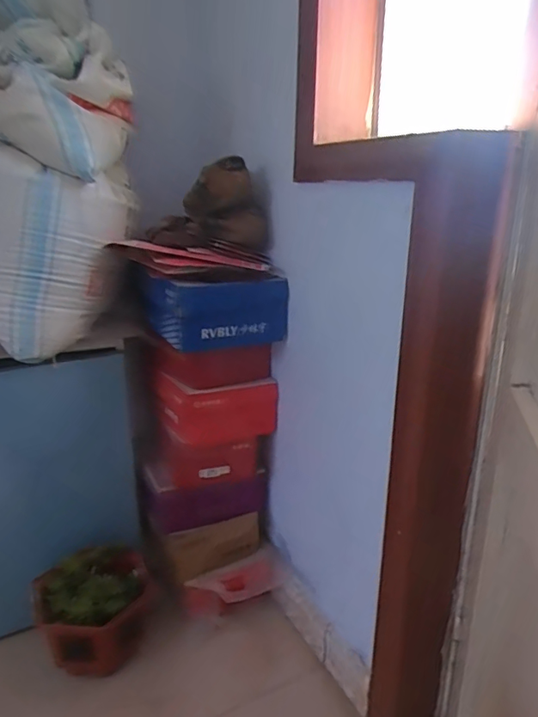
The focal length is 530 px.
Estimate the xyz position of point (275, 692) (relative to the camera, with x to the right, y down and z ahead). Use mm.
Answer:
(12, 605, 960)

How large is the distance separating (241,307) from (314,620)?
0.630 metres

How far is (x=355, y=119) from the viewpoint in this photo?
0.861 meters

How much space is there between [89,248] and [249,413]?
436 millimetres

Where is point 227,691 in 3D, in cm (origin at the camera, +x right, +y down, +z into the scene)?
(-7.5, 59.7, 95.0)

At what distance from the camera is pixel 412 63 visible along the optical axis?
856mm

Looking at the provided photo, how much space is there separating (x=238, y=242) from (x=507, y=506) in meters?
0.670

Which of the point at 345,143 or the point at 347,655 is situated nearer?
the point at 345,143

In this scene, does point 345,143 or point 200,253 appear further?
point 200,253

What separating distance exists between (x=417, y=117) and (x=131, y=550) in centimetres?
98.7

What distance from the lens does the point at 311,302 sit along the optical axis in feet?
3.313

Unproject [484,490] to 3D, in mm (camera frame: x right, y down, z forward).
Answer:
(301, 185, 741)

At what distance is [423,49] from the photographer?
2.797 ft

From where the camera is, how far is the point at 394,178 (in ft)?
3.013

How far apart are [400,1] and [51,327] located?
77.9 cm

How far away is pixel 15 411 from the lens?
1.115m

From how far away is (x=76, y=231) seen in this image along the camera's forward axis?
2.990 ft

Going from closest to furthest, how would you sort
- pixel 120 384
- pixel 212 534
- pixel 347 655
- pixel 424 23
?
pixel 424 23, pixel 347 655, pixel 212 534, pixel 120 384

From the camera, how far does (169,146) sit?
3.604 feet

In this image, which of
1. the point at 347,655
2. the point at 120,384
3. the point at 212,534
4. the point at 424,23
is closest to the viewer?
the point at 424,23

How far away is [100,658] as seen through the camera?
97.7 centimetres

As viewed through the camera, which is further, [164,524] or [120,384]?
[120,384]

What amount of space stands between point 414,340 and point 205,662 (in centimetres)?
74.6
